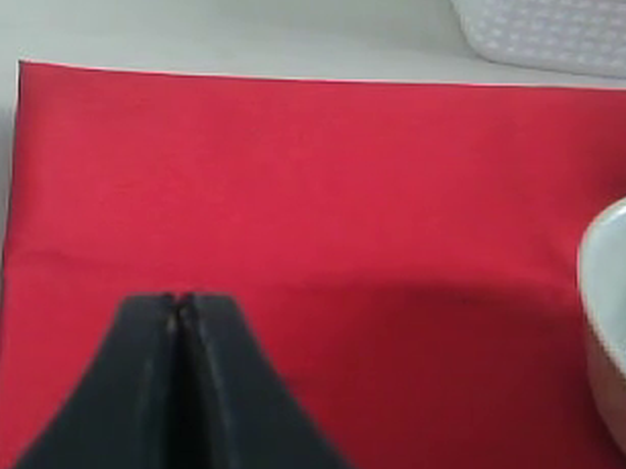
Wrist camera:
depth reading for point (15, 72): 17 inches
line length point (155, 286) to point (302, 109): 4 inches
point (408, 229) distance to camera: 15 inches
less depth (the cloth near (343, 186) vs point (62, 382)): point (62, 382)
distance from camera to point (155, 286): 13 inches
